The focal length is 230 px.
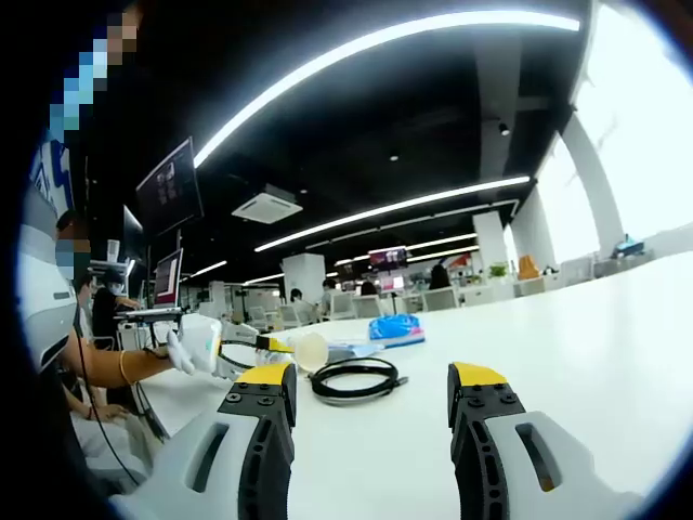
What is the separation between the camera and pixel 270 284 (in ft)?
17.61

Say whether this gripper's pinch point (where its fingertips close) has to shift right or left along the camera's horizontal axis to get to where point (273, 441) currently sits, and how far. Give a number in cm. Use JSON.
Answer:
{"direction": "left", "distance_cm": 4.2}

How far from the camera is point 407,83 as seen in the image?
77.37 inches

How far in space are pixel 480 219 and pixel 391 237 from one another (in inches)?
95.70

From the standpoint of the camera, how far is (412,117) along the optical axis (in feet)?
8.27

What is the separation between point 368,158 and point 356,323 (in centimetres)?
291.0

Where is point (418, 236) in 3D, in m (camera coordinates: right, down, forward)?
(1.316, -0.699, 5.782)

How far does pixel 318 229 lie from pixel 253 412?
17.141 feet

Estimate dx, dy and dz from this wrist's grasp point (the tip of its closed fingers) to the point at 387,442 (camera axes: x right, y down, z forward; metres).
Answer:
(0.006, 0.099, 0.027)

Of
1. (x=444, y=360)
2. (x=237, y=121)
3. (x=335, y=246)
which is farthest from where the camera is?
(x=335, y=246)

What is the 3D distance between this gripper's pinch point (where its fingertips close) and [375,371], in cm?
24.5

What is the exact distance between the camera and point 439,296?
294.5 cm

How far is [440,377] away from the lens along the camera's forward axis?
289mm

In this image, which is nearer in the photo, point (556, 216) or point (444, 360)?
point (444, 360)

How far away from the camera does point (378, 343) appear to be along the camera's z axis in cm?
51.2

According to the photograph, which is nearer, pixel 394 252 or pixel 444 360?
pixel 444 360

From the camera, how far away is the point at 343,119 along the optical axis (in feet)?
8.03

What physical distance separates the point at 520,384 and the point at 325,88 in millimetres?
2733

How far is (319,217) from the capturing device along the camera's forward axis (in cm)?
497.8

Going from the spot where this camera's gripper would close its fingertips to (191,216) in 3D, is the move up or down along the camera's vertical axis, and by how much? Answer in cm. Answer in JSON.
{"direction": "up", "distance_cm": 25.9}

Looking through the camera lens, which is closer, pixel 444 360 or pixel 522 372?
pixel 522 372

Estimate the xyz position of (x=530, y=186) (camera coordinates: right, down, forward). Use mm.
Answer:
(3990, -1891, 4379)

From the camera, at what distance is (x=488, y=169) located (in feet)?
12.39

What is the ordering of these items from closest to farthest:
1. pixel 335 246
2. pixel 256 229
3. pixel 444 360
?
pixel 444 360 < pixel 256 229 < pixel 335 246

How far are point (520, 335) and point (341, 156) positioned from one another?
3.37 meters

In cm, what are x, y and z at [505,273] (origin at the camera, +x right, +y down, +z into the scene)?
(253.1, 17.5, 369.0)

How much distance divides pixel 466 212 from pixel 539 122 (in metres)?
3.20
